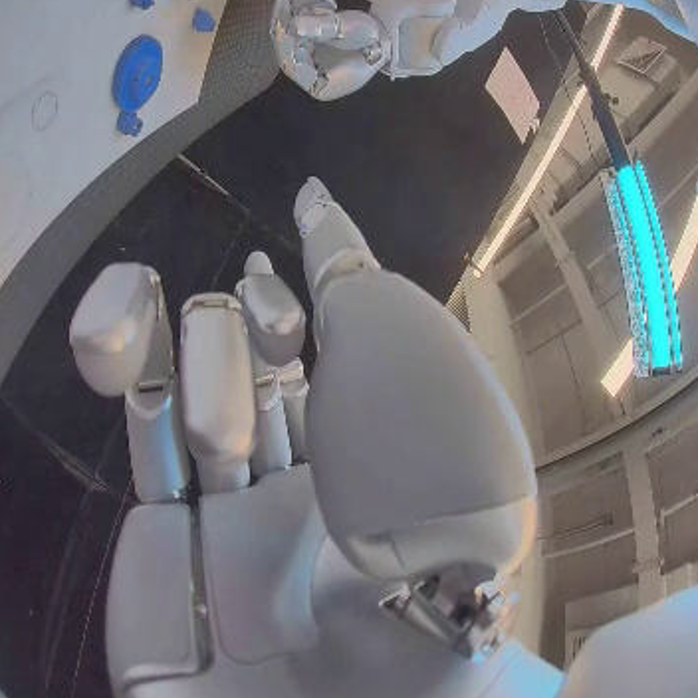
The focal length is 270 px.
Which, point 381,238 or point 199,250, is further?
point 381,238

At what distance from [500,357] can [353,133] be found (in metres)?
2.031

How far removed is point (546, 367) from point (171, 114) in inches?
123.76

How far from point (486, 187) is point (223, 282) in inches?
45.47

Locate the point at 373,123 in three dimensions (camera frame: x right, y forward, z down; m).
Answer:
(0.101, 0.859, -0.680)

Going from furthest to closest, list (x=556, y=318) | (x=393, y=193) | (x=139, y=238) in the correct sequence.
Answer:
1. (x=556, y=318)
2. (x=393, y=193)
3. (x=139, y=238)

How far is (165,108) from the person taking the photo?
219mm

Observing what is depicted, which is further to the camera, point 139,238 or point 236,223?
point 236,223

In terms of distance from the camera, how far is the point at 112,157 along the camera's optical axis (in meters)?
0.175

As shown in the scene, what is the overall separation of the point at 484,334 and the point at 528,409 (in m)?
0.821

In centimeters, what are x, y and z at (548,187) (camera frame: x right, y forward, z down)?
(278.3, 278.7, -167.0)

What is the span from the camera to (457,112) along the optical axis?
869 mm

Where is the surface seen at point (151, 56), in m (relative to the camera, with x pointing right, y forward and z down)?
(-0.173, 0.132, -0.198)

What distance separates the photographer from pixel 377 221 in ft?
3.420

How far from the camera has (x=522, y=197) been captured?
2005mm

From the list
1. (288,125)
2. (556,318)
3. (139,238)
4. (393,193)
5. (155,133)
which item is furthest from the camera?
(556,318)

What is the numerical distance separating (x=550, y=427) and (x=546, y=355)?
23.28 inches

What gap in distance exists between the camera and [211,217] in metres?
0.819

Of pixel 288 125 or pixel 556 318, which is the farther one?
pixel 556 318

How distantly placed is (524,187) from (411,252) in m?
1.893

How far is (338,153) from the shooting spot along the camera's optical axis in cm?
89.5

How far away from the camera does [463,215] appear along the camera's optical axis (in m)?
1.081

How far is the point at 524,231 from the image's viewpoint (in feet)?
8.904
